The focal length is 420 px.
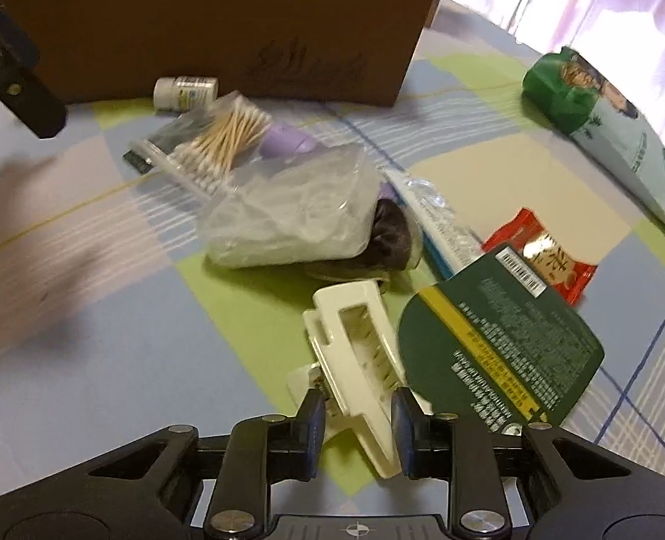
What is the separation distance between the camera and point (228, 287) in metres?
0.220

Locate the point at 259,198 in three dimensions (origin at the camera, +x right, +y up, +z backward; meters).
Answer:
(-0.037, 0.036, -0.212)

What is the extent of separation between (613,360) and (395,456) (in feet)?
0.584

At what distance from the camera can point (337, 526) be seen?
56 millimetres

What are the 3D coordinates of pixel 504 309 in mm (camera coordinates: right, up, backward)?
(88, -19, -206)

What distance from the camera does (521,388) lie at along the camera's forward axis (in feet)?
0.584

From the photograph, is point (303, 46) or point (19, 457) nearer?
point (19, 457)

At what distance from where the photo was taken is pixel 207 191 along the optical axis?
25.2cm

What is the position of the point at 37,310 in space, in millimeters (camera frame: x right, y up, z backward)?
(-158, -19, -188)

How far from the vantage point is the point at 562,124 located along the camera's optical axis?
0.395 metres

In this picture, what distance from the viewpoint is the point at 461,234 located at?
9.60 inches

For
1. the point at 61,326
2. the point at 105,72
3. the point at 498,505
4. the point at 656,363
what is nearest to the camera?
the point at 498,505

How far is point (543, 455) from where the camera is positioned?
72 mm

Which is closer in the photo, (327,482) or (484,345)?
(327,482)

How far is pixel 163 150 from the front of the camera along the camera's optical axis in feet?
0.848

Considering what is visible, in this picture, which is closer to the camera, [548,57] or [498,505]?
[498,505]

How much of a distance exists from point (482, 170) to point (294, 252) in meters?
0.203

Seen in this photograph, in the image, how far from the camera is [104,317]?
0.195 metres

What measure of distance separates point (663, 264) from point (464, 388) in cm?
28.9

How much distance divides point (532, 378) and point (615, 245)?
0.209 metres

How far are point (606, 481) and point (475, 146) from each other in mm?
335

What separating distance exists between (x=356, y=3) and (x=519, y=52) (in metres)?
0.400

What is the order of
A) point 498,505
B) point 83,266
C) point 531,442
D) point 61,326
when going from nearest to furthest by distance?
point 498,505, point 531,442, point 61,326, point 83,266
